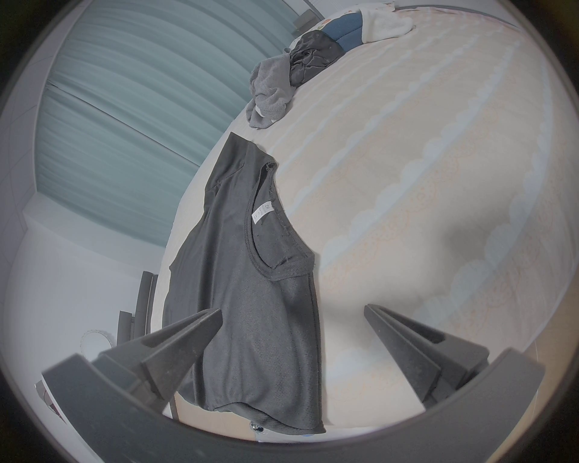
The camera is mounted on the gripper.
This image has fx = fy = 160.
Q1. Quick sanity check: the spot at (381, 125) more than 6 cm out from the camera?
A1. yes

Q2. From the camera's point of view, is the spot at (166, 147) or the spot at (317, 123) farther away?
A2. the spot at (166, 147)

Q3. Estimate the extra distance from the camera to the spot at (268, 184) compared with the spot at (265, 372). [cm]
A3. ~10.7 cm

